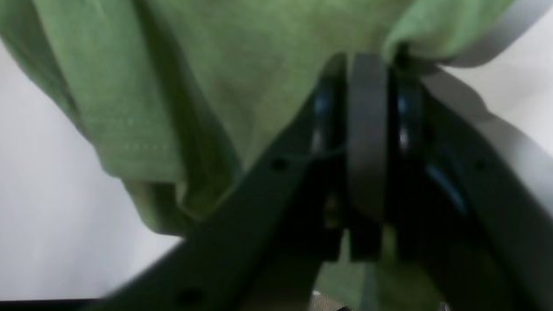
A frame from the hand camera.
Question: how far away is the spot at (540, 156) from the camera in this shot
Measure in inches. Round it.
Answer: 4

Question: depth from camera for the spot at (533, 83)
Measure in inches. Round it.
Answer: 4

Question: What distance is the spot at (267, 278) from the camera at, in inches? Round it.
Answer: 3

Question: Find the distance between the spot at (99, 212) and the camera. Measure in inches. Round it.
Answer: 7

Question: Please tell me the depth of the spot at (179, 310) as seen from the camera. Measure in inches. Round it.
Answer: 2

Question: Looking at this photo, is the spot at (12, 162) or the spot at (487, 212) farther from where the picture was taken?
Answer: spot at (12, 162)

